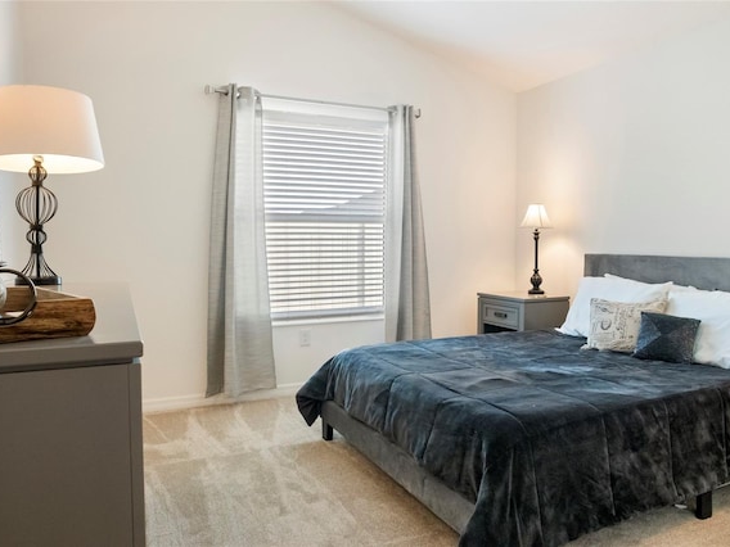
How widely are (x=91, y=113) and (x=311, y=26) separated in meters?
2.39

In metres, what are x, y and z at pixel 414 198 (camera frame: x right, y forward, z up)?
(0.39, 4.37, 0.59)

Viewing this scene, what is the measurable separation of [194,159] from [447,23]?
2.03 meters

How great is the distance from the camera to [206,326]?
3.91m

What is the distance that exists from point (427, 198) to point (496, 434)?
2.93 meters

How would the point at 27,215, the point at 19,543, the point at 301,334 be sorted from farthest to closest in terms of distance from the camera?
the point at 301,334 → the point at 27,215 → the point at 19,543

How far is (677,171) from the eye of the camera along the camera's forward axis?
3.55m

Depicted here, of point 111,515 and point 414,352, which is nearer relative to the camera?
point 111,515

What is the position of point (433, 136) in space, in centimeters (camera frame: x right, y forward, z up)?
(57, 459, 113)

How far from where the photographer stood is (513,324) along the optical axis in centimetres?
423

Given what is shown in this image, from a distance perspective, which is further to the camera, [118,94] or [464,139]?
[464,139]

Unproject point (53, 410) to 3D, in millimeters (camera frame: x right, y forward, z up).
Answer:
(-470, 845, -207)

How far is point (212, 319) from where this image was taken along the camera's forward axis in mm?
3845

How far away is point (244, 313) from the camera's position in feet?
12.8

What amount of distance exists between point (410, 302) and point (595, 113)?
1986 mm

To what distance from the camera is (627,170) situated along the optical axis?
12.8 ft

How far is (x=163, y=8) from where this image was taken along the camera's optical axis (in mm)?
3711

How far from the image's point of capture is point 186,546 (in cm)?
217

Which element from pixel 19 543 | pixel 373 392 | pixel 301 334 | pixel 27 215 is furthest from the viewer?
pixel 301 334

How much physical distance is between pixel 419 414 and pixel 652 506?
94 centimetres

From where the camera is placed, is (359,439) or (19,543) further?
(359,439)

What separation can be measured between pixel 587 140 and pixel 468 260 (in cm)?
134

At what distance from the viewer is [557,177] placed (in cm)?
449
